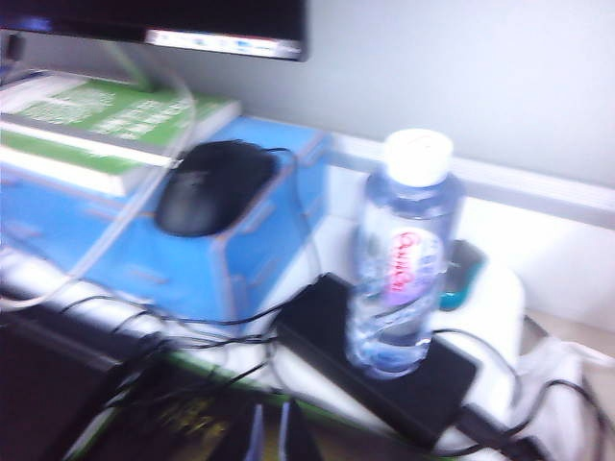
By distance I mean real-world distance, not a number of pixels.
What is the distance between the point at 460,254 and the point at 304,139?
19.7cm

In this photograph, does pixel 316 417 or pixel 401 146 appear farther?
pixel 316 417

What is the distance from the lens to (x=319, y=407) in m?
0.344

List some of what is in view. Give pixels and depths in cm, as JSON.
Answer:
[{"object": "flat black power brick", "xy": [402, 401], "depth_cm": 31.8}]

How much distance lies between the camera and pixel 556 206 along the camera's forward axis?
41.5cm

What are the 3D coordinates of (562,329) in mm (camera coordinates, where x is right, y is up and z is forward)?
(257, -104, 453)

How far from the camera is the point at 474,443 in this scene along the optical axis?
315 mm

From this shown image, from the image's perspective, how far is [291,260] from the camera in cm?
44.9

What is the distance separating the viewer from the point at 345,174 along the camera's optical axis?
19.48 inches

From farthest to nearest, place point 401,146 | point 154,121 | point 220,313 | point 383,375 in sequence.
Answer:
point 154,121 → point 220,313 → point 383,375 → point 401,146

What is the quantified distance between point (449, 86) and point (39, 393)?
0.429 metres

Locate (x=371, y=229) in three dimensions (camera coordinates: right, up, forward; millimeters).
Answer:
(34, 0, 253)

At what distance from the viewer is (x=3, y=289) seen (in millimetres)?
420

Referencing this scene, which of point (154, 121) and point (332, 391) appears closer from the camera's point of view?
point (332, 391)

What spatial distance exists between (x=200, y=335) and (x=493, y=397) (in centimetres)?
24.9

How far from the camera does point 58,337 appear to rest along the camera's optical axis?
1.218ft

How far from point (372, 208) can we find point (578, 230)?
0.276 meters

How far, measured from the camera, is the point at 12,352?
0.357 metres
